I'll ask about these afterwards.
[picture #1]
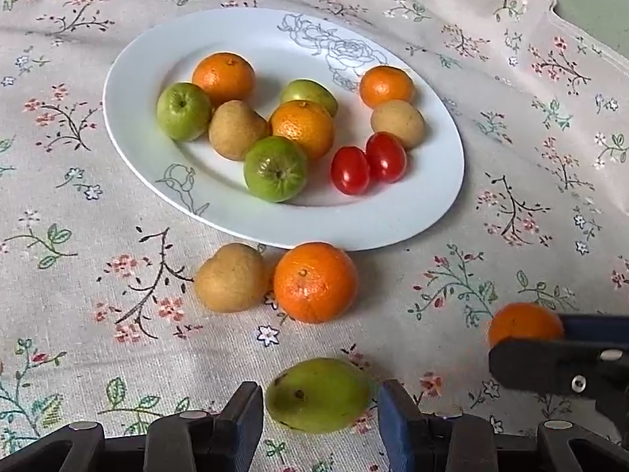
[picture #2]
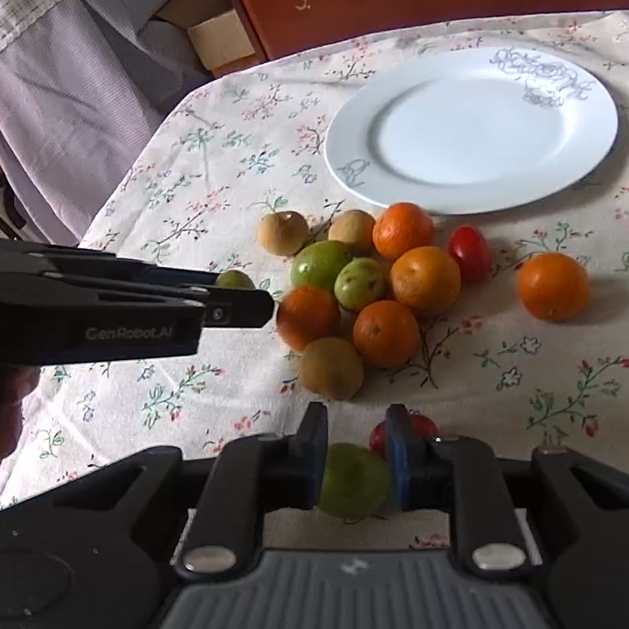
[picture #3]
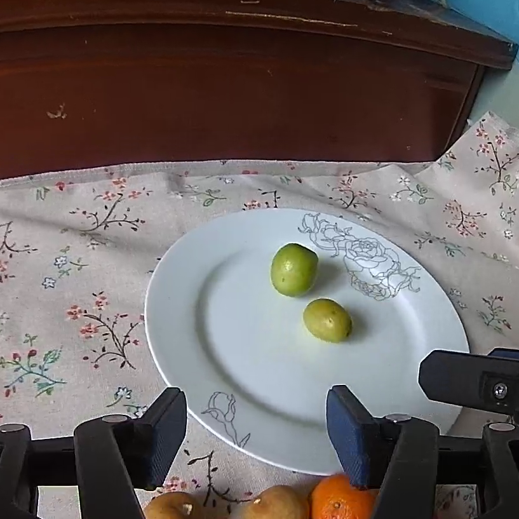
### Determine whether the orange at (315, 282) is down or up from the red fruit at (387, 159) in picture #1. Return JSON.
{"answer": "down"}

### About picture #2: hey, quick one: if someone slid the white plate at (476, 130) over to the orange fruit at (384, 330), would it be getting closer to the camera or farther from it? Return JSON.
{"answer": "closer"}

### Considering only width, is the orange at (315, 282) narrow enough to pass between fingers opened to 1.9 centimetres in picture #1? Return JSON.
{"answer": false}

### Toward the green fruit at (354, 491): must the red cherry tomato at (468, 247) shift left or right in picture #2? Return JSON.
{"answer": "left"}

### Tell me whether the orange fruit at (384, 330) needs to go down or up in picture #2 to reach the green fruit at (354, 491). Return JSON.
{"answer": "down"}

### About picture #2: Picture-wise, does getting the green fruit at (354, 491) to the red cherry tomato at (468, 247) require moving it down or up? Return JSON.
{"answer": "up"}

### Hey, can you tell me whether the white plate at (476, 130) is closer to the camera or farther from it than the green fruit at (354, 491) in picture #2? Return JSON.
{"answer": "farther"}

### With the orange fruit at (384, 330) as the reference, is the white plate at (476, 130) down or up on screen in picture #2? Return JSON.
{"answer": "up"}

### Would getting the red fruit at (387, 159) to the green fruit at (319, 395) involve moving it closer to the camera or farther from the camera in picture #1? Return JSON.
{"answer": "closer"}

